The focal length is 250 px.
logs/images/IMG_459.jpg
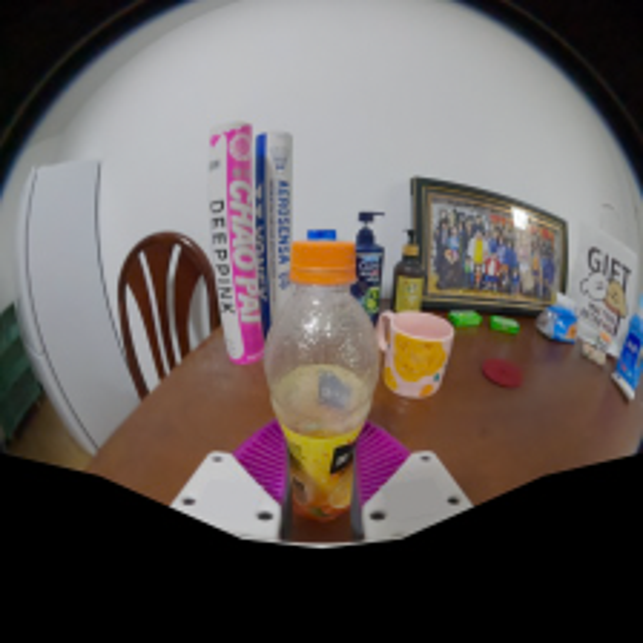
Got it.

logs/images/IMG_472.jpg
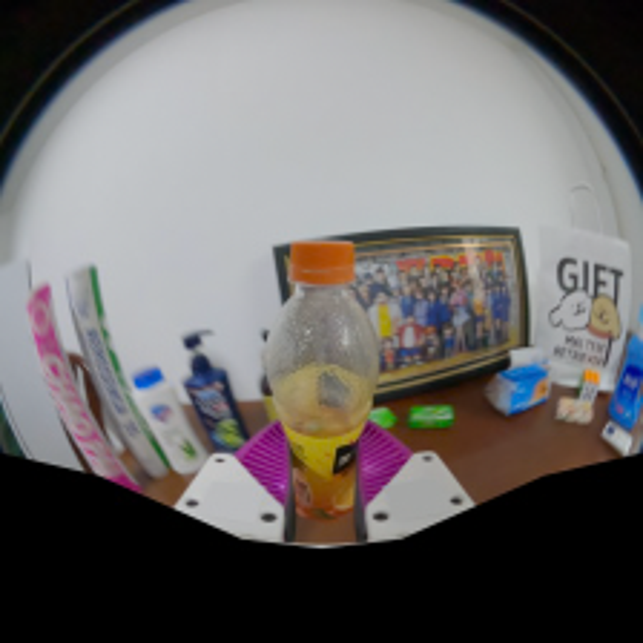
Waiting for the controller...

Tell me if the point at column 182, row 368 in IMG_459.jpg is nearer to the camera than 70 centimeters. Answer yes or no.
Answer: Yes
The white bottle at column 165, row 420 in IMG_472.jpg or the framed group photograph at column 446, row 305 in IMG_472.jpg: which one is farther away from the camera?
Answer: Of the white bottle at column 165, row 420 in IMG_472.jpg and the framed group photograph at column 446, row 305 in IMG_472.jpg, the more distant from the viewpoint is the framed group photograph.
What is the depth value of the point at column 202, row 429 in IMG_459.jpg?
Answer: The distance between the lens and the point at column 202, row 429 in IMG_459.jpg is 26.9 centimeters.
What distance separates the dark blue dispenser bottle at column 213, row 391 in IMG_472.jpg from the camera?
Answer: The dark blue dispenser bottle at column 213, row 391 in IMG_472.jpg lies at roughly 35.5 centimeters from the camera.
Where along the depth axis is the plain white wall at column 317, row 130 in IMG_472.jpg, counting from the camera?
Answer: Judging by eye, the plain white wall at column 317, row 130 in IMG_472.jpg is 46.0 centimeters from the camera.
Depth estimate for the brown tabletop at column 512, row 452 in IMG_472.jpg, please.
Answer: Measured from the camera, the brown tabletop at column 512, row 452 in IMG_472.jpg is 27.1 centimeters away.
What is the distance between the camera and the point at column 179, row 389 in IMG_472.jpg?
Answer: The z-distance from the camera to the point at column 179, row 389 in IMG_472.jpg is 60.2 centimeters.
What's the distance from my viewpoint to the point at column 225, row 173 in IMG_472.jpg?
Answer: The image puts the point at column 225, row 173 in IMG_472.jpg at a depth of 47.6 centimeters.
